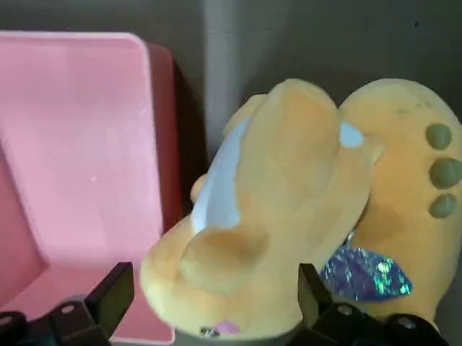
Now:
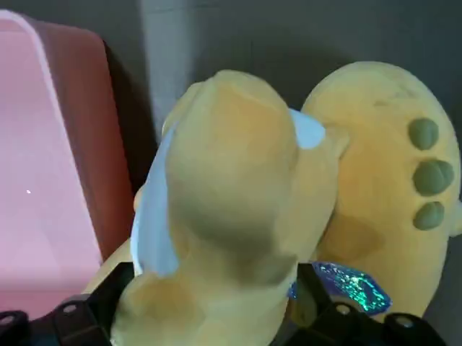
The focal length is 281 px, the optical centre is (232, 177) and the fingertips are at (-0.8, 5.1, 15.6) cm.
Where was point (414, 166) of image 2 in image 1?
[430, 163]
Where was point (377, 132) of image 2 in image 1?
[400, 134]
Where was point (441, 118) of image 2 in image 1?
[454, 124]
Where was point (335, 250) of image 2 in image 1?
[365, 236]
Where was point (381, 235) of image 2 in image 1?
[401, 220]
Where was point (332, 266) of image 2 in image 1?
[361, 251]
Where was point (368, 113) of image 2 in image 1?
[393, 119]
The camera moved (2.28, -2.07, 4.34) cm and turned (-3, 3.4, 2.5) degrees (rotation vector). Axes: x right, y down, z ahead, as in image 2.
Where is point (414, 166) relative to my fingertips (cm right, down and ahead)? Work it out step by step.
Match in image 1: (430, 163)
Lens distortion: small
With the camera's turn undone = (430, 163) rotated by (3, -3.4, -2.5) degrees = (406, 141)
Parallax in y = 141 - 166 = -25 px
Pixels from centre = 141 - 177 = -36 px
Depth = (focal length · move down - pixels from centre · move ahead) / parallax = (281 · (-2.07) - (-36) · 4.34) / (-25) = (-581.67 - (-156.24)) / (-25) = -425.43 / (-25) = 17.0 cm
Right of the camera ≈ 11.2 cm
Down from the camera ≈ -0.6 cm
From the fingertips = (right, down, depth) - fingertips = (11.2, -0.6, 17.0) - (-0.8, 5.1, 15.6) = (12.0, -5.7, 1.4) cm
Between the fingers? no
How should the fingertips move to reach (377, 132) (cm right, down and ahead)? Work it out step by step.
Match in image 1: (400, 134)
Lens distortion: small
With the camera's turn undone = (400, 134) rotated by (3, -3.4, -2.5) degrees = (377, 114)
Parallax in y = 114 - 132 = -18 px
Pixels from centre = 114 - 177 = -63 px
Depth = (focal length · move down - pixels from centre · move ahead) / parallax = (281 · (-2.07) - (-63) · 4.34) / (-18) = (-581.67 - (-273.42)) / (-18) = -308.25 / (-18) = 17.1 cm
Right of the camera = (x - centre x) · depth / focal length = (377 - 232) · 17.1 / 281 = 8.8 cm
Down from the camera = (y - centre y) · depth / focal length = (132 - 177) · 17.1 / 281 = -2.7 cm
From the fingertips = (right, down, depth) - fingertips = (8.8, -2.7, 17.1) - (-0.8, 5.1, 15.6) = (9.6, -7.8, 1.5) cm
Between the fingers? no
